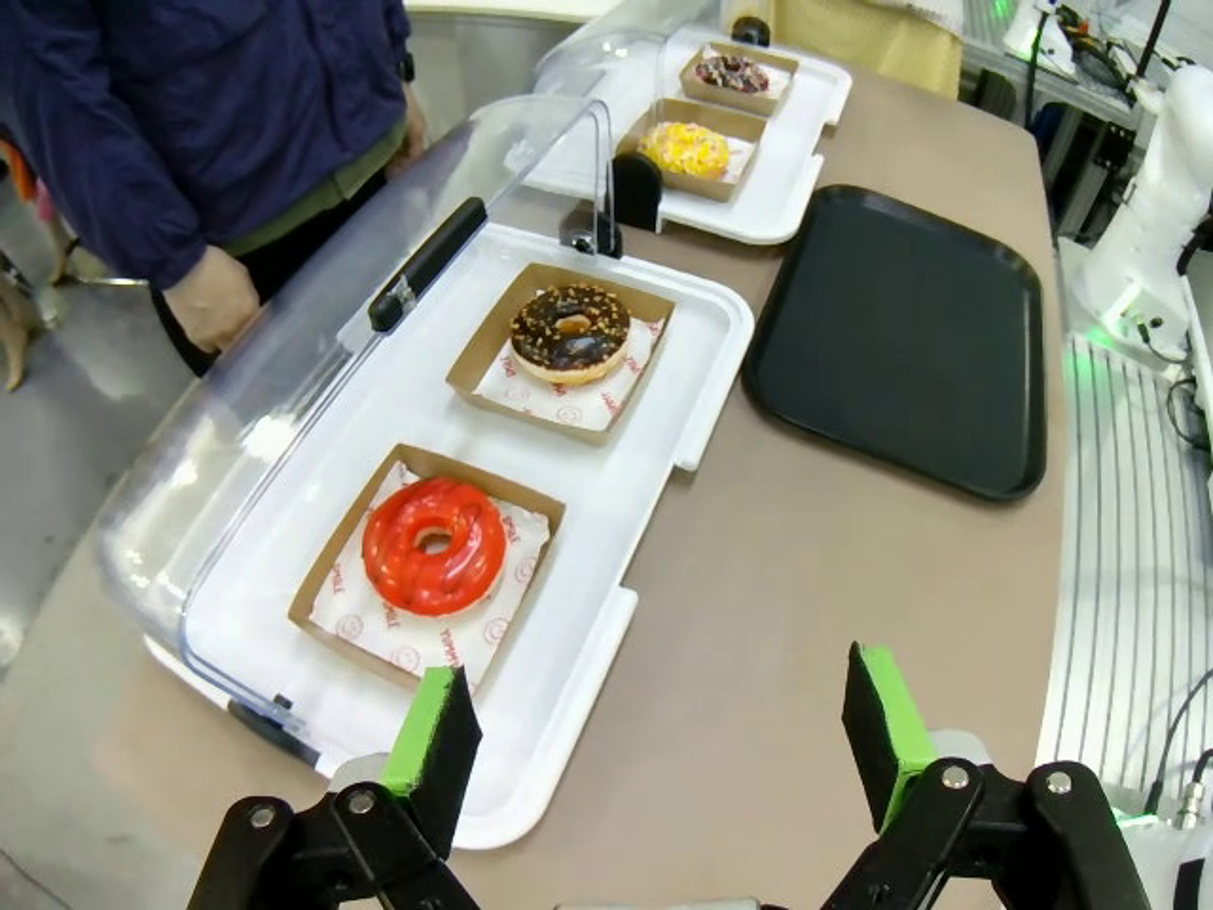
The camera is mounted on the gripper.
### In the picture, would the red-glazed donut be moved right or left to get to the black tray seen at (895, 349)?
right

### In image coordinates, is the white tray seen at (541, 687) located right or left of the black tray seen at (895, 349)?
left

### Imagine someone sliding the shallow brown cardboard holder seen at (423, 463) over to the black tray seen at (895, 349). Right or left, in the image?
right

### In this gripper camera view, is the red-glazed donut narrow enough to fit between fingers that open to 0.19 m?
Yes.

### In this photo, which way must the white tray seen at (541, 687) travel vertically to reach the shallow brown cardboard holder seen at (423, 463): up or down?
up

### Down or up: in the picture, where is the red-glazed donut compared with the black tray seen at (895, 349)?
down

